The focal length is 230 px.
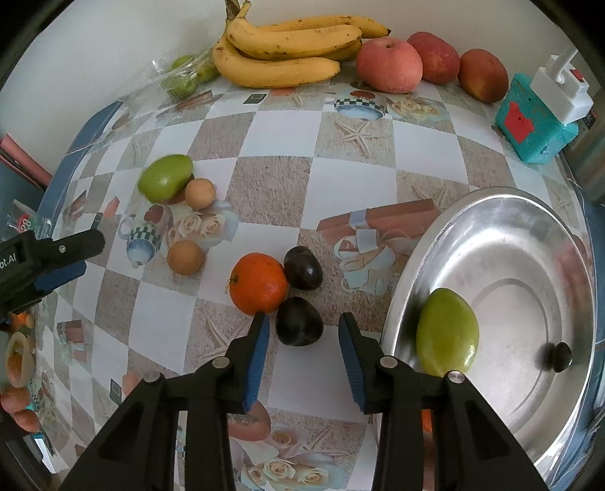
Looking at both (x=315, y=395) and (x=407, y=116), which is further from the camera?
(x=407, y=116)

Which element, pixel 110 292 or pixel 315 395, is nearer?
pixel 315 395

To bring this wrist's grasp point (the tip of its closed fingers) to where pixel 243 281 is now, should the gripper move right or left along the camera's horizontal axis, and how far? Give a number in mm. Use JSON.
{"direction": "left", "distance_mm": 32}

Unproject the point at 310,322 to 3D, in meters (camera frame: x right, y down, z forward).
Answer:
(0.005, 0.033, 0.119)

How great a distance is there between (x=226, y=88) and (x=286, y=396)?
1.097 feet

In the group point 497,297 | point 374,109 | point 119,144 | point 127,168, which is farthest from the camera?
point 119,144

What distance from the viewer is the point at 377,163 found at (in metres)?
0.163

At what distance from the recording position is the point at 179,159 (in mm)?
171

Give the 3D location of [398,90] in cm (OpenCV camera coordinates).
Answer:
(9.9, -17.3, 17.4)

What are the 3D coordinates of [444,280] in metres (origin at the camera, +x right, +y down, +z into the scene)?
(0.092, 0.014, 0.130)

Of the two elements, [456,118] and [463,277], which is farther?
[456,118]

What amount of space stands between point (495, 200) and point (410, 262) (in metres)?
0.086

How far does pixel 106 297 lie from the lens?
16.8cm

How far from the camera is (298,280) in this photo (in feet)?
0.420

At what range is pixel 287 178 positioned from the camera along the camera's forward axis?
169mm

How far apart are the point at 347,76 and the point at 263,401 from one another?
0.326 metres

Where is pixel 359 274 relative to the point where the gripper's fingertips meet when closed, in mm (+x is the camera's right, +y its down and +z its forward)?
(36, -27, 14)

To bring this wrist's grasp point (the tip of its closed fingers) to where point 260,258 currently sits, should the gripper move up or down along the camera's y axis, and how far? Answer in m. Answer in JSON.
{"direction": "up", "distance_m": 0.037}

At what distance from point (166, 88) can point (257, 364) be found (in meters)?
0.353

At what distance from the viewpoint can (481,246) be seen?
0.131 metres

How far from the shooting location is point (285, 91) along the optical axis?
20.6cm

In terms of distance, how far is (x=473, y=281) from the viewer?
0.421ft

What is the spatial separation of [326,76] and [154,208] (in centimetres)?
21.9

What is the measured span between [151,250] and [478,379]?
0.911 feet

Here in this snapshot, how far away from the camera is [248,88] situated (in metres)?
0.220

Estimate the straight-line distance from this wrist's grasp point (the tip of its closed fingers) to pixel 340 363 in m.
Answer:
0.035

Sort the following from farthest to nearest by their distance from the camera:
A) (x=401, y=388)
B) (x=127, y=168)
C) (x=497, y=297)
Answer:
(x=127, y=168) → (x=497, y=297) → (x=401, y=388)
